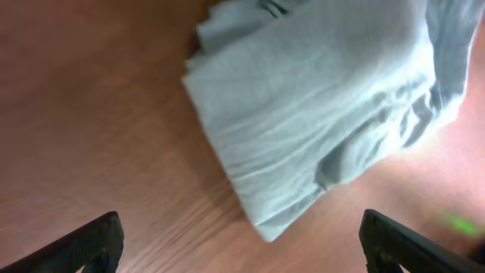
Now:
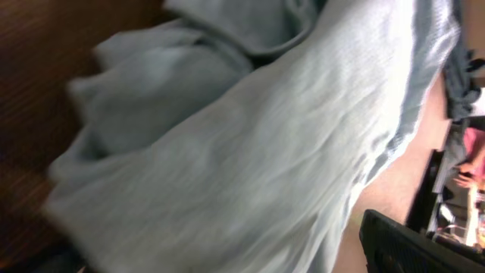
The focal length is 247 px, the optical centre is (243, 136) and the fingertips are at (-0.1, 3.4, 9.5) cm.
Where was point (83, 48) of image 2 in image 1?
[201, 9]
